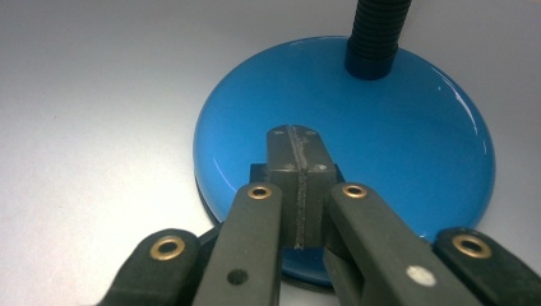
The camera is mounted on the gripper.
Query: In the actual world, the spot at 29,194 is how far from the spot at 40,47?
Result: roughly 145 mm
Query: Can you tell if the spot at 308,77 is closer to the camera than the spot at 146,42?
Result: yes
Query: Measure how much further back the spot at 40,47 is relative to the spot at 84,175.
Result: roughly 73 mm
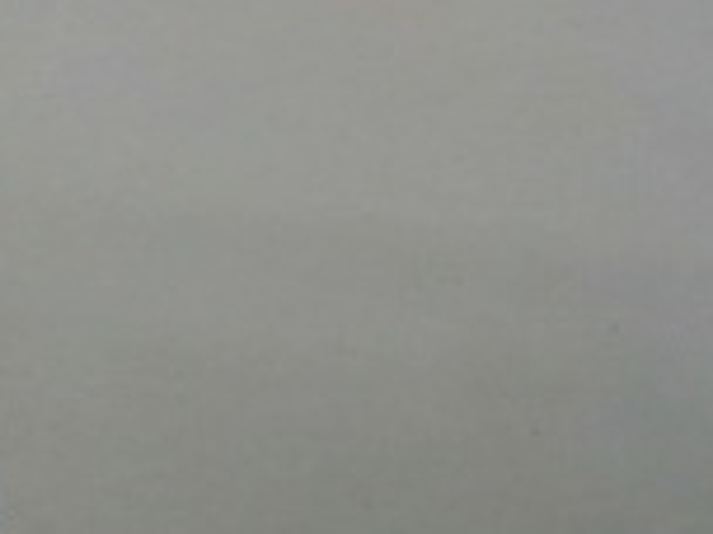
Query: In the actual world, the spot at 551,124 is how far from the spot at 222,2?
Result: roughly 81 mm
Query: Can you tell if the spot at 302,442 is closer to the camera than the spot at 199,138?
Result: yes
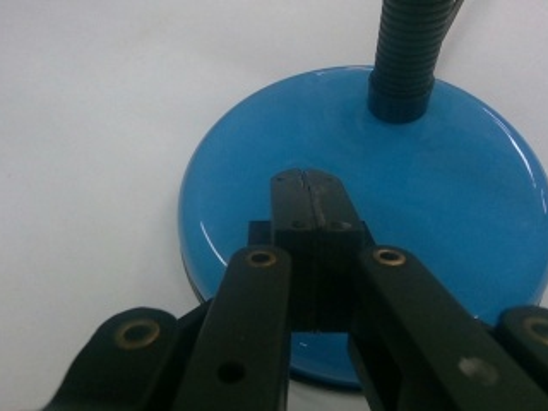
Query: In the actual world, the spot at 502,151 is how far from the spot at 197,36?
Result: roughly 192 mm
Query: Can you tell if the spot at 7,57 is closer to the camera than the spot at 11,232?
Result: no
